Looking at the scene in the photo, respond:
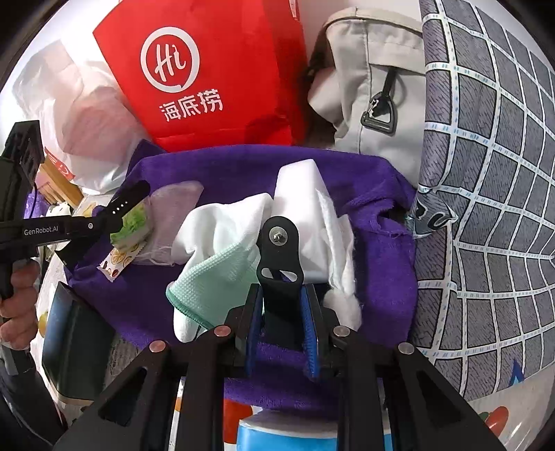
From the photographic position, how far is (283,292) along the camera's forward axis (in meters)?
0.114

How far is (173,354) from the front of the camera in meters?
0.066

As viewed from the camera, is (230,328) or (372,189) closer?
(230,328)

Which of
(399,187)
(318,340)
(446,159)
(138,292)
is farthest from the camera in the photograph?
(138,292)

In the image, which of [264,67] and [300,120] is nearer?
[264,67]

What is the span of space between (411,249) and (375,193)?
5.2 centimetres

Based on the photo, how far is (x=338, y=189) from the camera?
0.181 meters

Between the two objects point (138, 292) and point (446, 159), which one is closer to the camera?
point (446, 159)

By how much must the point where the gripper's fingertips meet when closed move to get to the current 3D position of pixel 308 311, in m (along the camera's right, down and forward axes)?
(0.011, -0.003, -0.038)

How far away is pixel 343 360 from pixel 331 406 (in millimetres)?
49

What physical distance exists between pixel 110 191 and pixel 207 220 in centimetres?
31.2

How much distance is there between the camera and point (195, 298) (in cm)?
11.7

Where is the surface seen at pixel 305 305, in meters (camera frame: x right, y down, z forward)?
(0.011, 0.033, 0.098)

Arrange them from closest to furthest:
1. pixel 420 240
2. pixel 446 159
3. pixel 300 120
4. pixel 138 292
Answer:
1. pixel 446 159
2. pixel 420 240
3. pixel 138 292
4. pixel 300 120

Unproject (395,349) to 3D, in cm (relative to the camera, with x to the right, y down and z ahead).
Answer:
(4.3, 4.3, 6.4)

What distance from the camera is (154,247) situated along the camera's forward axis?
0.196 metres

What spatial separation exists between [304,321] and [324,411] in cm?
5.5

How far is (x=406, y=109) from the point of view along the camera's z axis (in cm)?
13.6

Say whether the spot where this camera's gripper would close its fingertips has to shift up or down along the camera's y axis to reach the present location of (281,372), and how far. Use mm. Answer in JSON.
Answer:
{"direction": "down", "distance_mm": 47}

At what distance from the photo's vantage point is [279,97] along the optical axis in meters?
0.175

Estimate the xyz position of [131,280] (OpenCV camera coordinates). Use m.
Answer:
(-0.160, 0.047, 0.184)

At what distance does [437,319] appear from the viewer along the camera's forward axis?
95 mm

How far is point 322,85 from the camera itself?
177mm

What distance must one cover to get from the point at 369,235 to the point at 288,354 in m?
0.099

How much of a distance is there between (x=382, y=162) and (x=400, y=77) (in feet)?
0.271

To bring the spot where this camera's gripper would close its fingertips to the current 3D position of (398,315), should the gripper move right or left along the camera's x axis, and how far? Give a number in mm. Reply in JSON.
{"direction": "right", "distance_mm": 67}

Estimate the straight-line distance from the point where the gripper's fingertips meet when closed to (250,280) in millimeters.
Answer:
22
